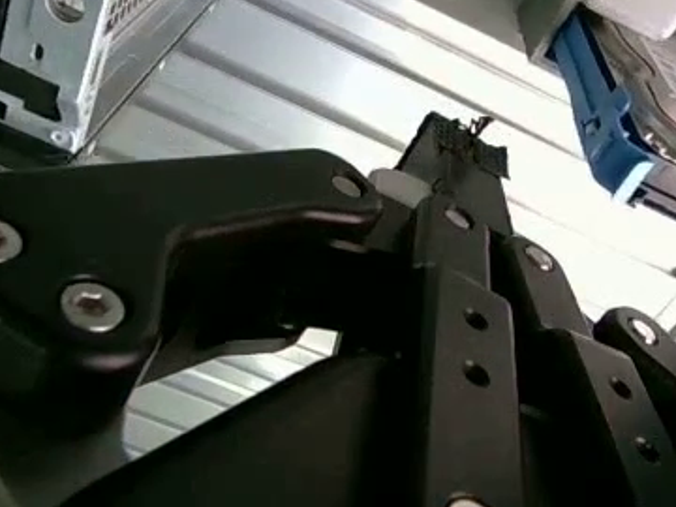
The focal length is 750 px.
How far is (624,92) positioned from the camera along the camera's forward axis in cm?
22.6

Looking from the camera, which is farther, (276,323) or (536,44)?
(536,44)

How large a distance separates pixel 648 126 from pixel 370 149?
0.193 metres

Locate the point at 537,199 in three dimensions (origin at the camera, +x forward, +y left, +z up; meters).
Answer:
(0.399, -0.110, 0.029)

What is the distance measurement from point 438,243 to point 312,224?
2.0 cm

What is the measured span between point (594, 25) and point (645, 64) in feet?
0.123

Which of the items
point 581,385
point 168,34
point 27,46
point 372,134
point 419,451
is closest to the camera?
point 419,451

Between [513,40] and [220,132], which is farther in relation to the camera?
[220,132]

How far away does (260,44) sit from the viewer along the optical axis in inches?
14.43

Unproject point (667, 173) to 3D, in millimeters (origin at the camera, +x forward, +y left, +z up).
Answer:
(209, -97, 23)

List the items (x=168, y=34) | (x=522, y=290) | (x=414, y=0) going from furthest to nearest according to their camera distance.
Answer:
(x=414, y=0) > (x=168, y=34) > (x=522, y=290)

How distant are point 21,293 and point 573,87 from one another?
0.233m

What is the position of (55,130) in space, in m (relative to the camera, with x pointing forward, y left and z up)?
(0.214, 0.079, 0.035)

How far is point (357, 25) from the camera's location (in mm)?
354

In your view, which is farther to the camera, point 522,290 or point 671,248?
point 671,248

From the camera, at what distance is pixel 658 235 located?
0.402 m

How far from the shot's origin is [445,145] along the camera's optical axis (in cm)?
15.5

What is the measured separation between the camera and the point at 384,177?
13.6 centimetres

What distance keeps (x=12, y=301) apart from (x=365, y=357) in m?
0.039

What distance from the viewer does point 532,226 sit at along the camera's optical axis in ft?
1.344

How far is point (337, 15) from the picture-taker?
0.353 m

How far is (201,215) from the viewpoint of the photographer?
9.3 centimetres

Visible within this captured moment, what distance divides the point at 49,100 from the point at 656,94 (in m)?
0.186
